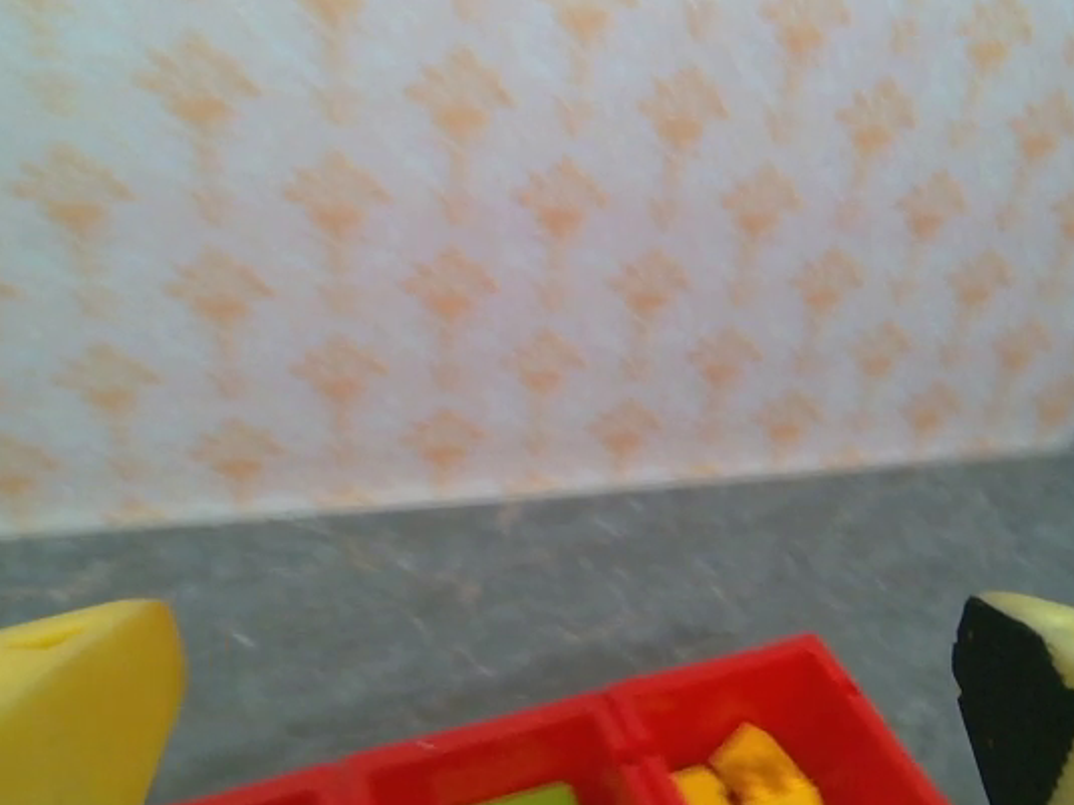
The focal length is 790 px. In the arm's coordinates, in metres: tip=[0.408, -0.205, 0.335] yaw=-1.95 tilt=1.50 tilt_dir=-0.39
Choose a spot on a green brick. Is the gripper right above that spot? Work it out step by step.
Green brick: at (551, 795)
Where the gripper would land: below the picture
Gap right in the picture: about 0.035 m
Gap up in the picture: about 0.146 m
Picture right, in the arm's axes = (cos(yaw), sin(yaw)) = (cos(-1.95), sin(-1.95)) = (-0.370, -0.929)
Picture up, in the arm's axes = (-sin(yaw), cos(yaw)) = (0.929, -0.370)
Move = gap right * picture right + gap up * picture up = 0.035 * (-0.370, -0.929) + 0.146 * (0.929, -0.370) = (0.123, -0.087) m
New position = tip + move = (0.408, -0.205) + (0.123, -0.087) = (0.531, -0.292) m
Length of the move = sqrt(0.123^2 + (-0.087)^2) = 0.151 m
Lined up (within 0.02 m)? 0.151 >= 0.02, so no
